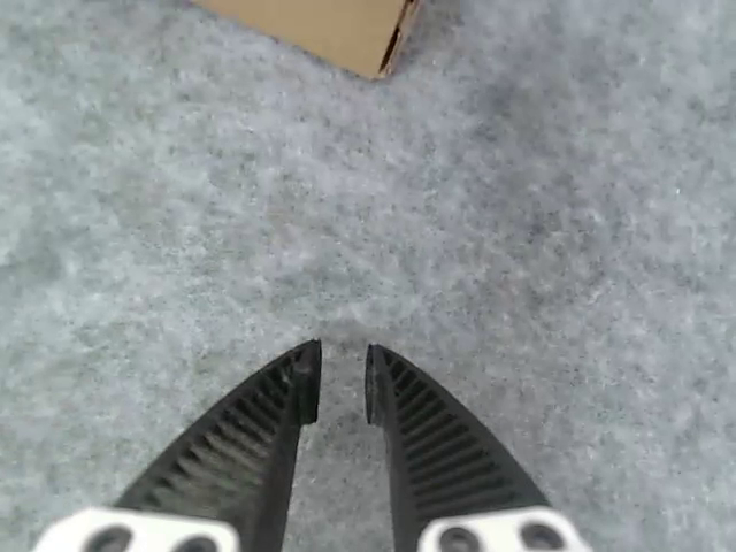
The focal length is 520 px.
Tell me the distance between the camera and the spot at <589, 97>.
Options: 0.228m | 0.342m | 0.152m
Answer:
0.152m
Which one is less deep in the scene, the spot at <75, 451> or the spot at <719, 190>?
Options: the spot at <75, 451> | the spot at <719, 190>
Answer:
the spot at <75, 451>
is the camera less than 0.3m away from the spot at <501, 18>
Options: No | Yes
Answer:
Yes
